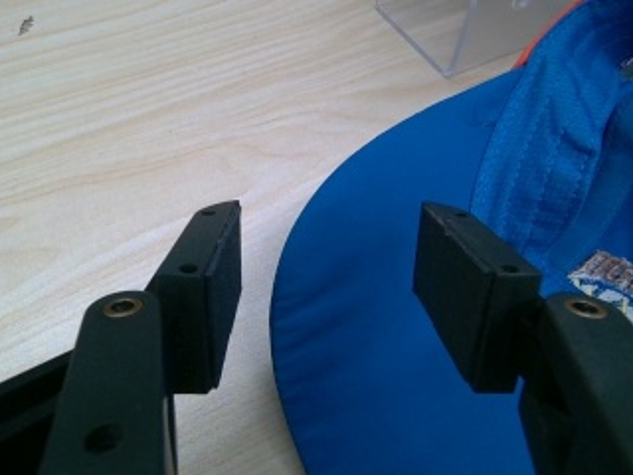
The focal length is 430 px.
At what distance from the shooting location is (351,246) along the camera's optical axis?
0.409 ft

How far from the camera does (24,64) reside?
7.98 inches

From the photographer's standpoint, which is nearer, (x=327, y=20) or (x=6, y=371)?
(x=6, y=371)

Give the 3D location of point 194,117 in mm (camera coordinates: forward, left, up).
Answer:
(187, 54, 53)

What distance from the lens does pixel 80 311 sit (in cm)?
14.2

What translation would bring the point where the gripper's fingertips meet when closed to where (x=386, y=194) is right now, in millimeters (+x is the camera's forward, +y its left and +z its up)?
(20, -19, 8)

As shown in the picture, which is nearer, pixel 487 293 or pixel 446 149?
pixel 487 293

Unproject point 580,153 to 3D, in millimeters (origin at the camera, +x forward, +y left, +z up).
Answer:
(129, -78, 25)

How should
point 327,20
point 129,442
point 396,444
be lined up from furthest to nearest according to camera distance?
point 327,20, point 396,444, point 129,442

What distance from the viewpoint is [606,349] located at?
0.203ft

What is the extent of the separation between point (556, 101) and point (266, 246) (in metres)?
0.106

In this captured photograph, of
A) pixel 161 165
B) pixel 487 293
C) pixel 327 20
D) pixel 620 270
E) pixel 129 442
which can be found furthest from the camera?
pixel 327 20

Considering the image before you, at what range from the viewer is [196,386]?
0.266 feet

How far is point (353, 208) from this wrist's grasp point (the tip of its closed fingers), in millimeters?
19

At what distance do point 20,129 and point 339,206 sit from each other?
0.152m

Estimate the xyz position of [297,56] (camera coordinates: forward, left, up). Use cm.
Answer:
(20.8, 0.9, 8.8)

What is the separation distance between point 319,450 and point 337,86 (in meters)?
0.152

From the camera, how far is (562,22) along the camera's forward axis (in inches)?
5.82

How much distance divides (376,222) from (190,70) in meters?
0.131

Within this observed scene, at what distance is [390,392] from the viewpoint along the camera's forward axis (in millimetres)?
124

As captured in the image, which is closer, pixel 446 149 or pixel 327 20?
pixel 446 149

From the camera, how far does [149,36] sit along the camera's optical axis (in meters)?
0.214

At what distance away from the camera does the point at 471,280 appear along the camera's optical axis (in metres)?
0.079

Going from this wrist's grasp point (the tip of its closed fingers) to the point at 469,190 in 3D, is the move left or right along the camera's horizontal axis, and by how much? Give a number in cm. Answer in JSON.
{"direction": "right", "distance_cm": 4.8}

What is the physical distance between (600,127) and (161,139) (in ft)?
0.524

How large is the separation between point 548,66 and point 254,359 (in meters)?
0.134

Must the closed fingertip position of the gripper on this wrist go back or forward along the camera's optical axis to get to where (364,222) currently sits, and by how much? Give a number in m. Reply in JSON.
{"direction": "forward", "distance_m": 0.018}
